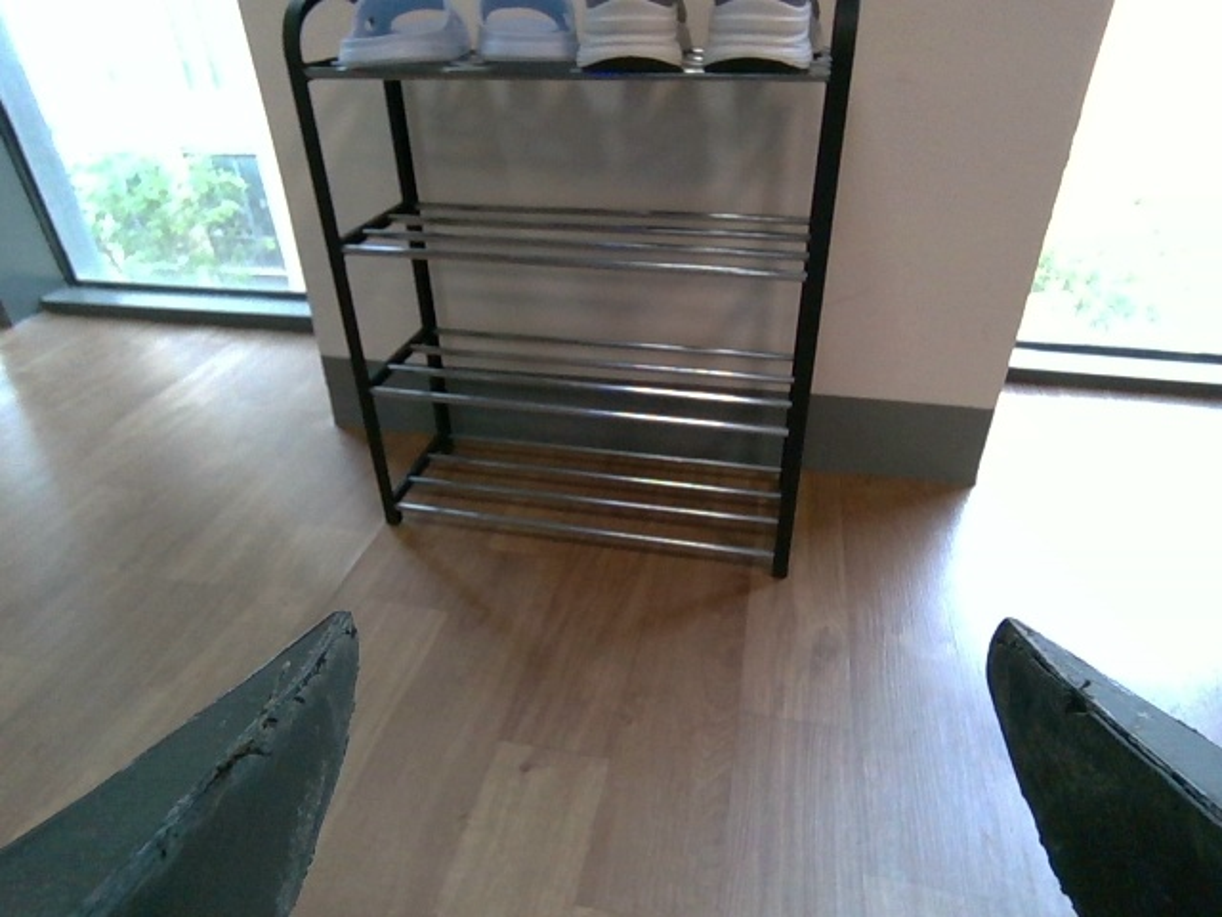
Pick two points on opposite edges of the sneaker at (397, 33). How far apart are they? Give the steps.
True size ≈ 10.5 cm
Opposite edges: (350, 33), (466, 33)
Apparent size = 466 - 350 = 116 px
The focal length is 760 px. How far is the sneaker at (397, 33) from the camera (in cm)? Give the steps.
Depth = focal length * true size / apparent size = 760 * 10.5 / 116 = 68.8 cm
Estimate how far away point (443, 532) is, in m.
0.963
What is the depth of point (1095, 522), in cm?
95.0
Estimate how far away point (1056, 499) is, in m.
0.992
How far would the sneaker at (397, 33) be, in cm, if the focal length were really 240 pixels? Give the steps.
Depth = focal length * true size / apparent size = 240 * 10.5 / 116 = 21.7 cm
